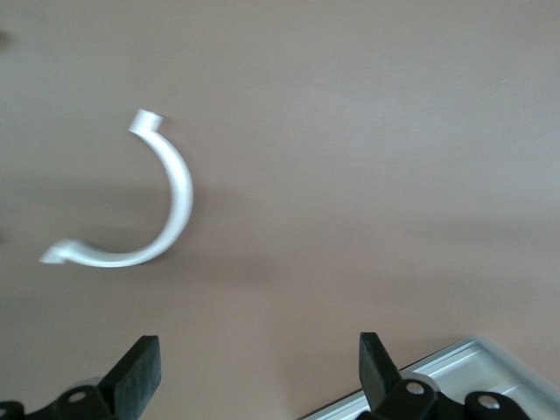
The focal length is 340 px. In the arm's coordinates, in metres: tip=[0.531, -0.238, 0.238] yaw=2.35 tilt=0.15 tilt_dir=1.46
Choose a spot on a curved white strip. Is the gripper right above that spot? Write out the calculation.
Curved white strip: at (79, 251)
Where the gripper would land: (254, 225)
Error right in the image ≈ -0.192 m
Error up in the image ≈ -0.017 m
Image right, in the arm's axes = (cos(yaw), sin(yaw)) = (cos(2.35), sin(2.35)) = (-0.703, 0.711)
Image up, in the arm's axes = (-sin(yaw), cos(yaw)) = (-0.711, -0.703)
Move = error right * image right + error up * image up = -0.192 * (-0.703, 0.711) + (-0.017) * (-0.711, -0.703) = (0.147, -0.125) m
Target = tip + move = (0.531, -0.238) + (0.147, -0.125) = (0.678, -0.363) m
Length of the move = sqrt(0.147^2 + (-0.125)^2) = 0.193 m
Lined up (within 0.02 m)? 0.193 >= 0.02, so no
